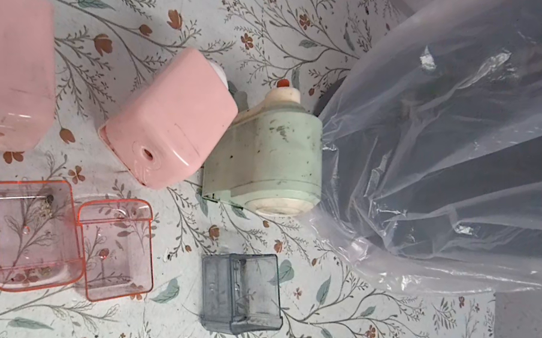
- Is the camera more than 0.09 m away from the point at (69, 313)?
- yes
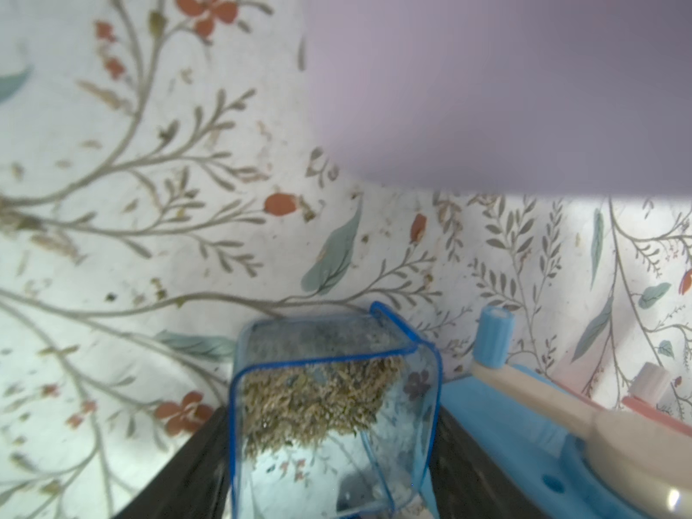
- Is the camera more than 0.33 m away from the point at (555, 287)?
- no
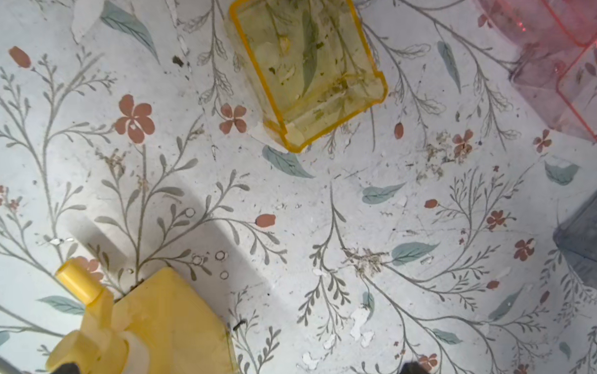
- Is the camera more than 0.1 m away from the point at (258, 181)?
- yes
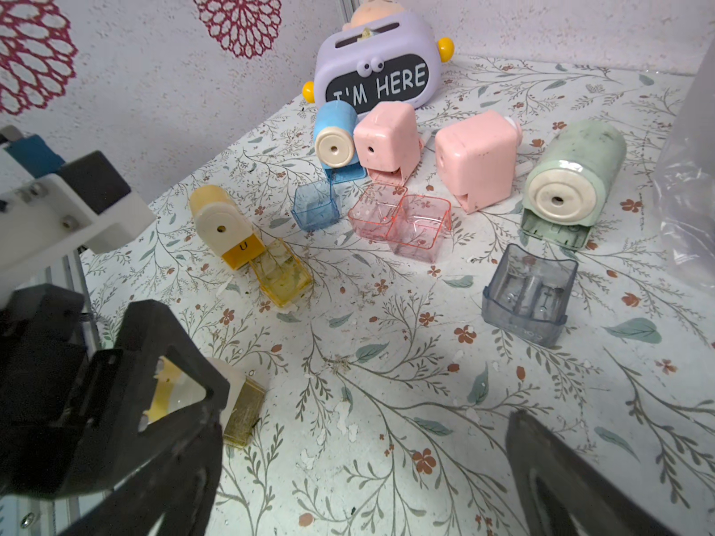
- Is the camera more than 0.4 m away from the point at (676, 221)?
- no
